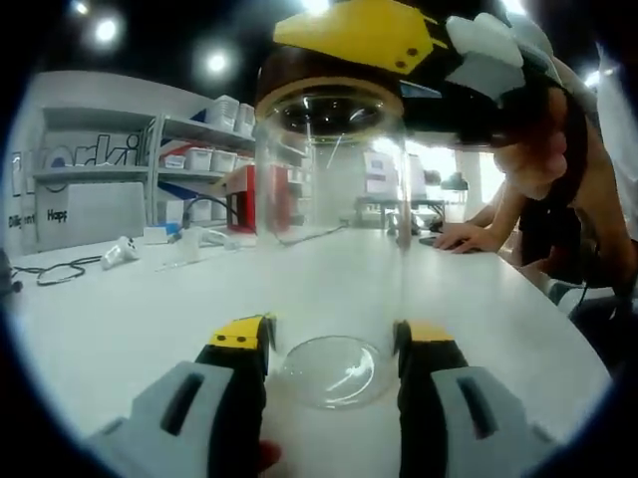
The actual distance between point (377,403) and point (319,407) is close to 3.0 cm.
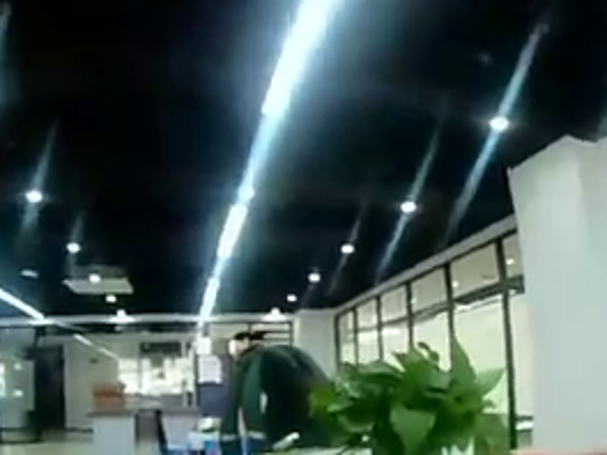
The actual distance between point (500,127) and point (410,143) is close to 67.8 cm.
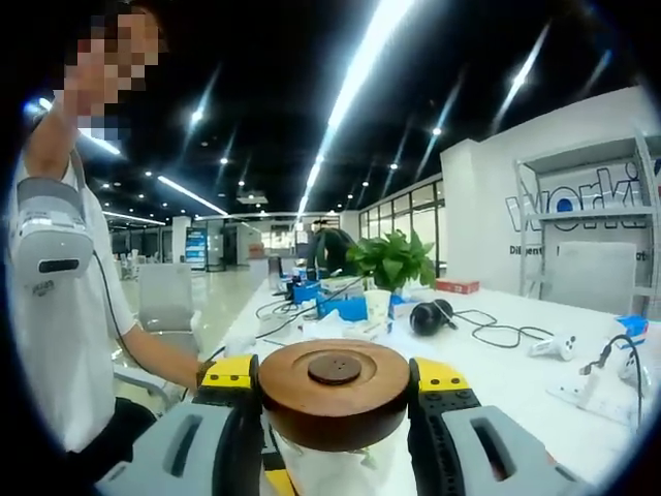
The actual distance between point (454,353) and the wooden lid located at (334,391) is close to 43.9 cm.
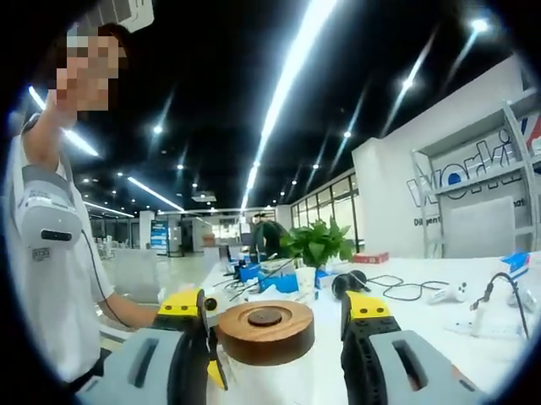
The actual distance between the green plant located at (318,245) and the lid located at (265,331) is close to 69.0 cm.
